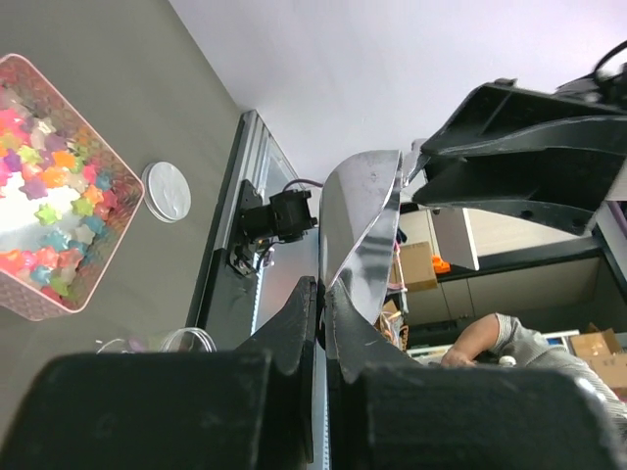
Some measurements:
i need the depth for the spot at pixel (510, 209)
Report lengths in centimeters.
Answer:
About 26.6 centimeters
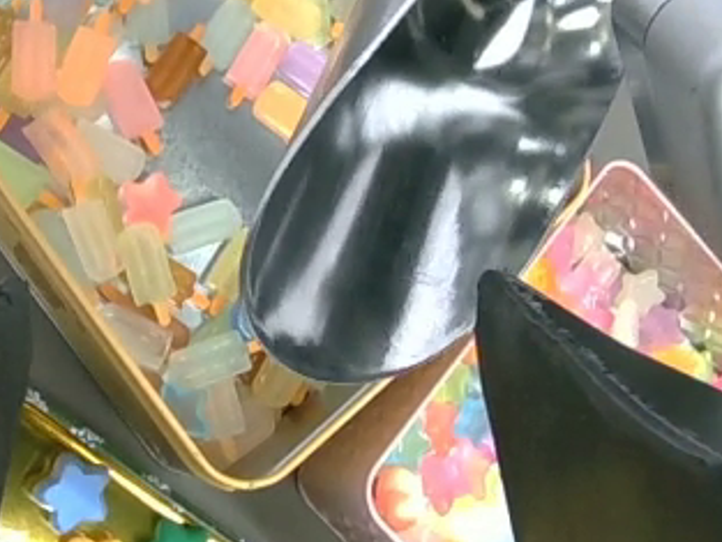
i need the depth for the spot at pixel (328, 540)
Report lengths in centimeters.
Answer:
About 33.2 centimeters
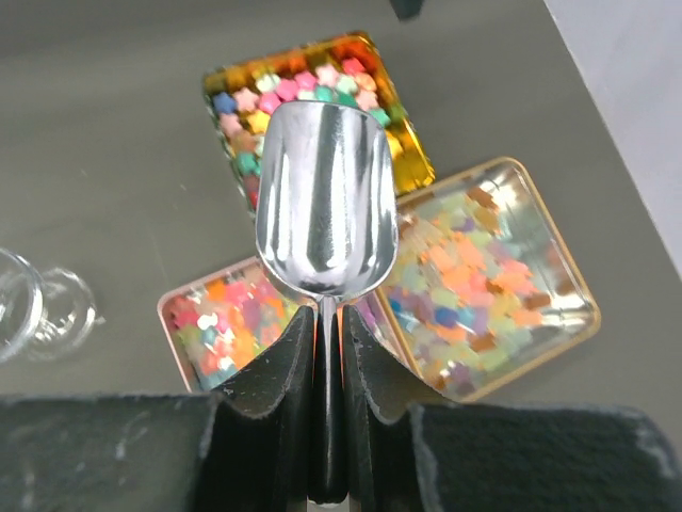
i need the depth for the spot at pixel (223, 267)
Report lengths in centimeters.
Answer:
About 39.5 centimeters
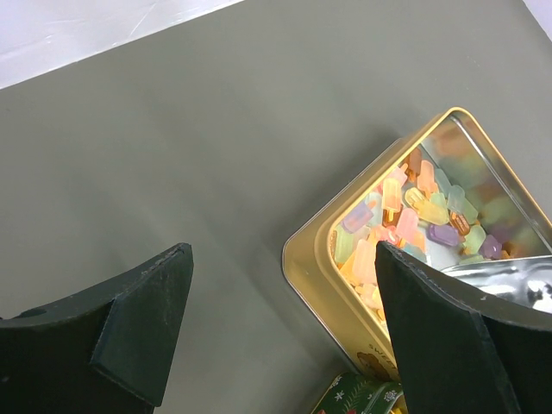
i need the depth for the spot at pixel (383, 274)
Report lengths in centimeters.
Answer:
About 13.7 centimeters
